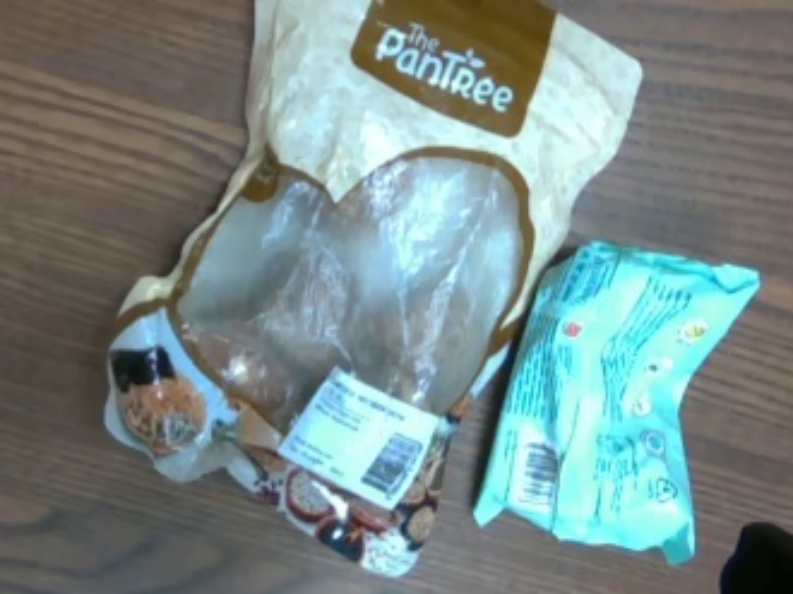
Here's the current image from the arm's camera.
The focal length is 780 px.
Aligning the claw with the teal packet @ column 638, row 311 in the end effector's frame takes 10.6 cm to the right and 6.3 cm down.
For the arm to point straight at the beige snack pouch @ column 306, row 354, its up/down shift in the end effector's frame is 7.1 cm down.
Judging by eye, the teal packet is 28.5 cm from the camera.
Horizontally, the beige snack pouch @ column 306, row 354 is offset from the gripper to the left.
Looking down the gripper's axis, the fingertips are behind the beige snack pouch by 16.4 cm.
